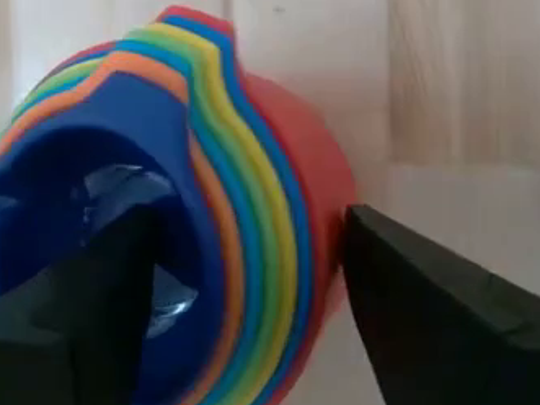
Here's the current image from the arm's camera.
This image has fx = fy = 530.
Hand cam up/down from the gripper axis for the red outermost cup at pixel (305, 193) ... up
